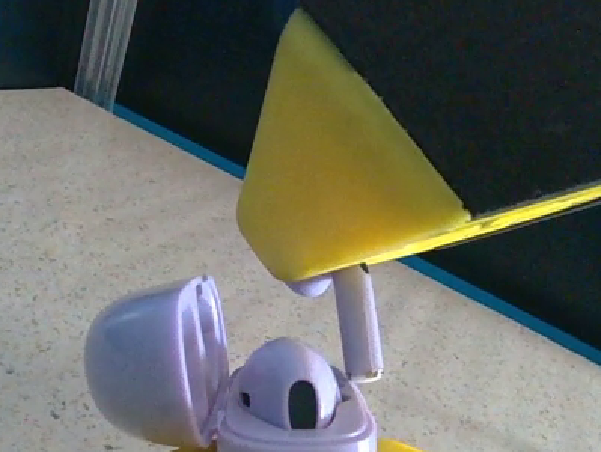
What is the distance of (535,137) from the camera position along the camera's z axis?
68 millimetres

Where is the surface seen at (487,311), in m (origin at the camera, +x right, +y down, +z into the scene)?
(0.182, 0.083, 0.570)

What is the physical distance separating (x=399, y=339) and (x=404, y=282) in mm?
110

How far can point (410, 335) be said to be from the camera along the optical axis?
472 mm

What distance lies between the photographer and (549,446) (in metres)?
0.40

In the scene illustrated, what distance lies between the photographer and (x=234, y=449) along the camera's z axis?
6.5 cm

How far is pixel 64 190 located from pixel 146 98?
0.981 ft

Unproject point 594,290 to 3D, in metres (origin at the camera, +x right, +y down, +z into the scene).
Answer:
(0.297, 0.065, 0.592)

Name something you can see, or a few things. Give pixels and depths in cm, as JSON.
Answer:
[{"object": "small white plastic earbud", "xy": [359, 320], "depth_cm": 9.3}]

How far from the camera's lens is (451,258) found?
0.64 metres

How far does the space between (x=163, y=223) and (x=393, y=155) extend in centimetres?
44.0

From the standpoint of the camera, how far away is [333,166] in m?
0.08

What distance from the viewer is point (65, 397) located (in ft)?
0.94

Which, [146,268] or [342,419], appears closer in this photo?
[342,419]

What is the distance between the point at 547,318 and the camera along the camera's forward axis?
616 mm

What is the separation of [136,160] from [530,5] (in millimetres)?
563

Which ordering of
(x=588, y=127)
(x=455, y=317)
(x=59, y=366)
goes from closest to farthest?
1. (x=588, y=127)
2. (x=59, y=366)
3. (x=455, y=317)

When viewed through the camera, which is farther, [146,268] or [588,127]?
[146,268]
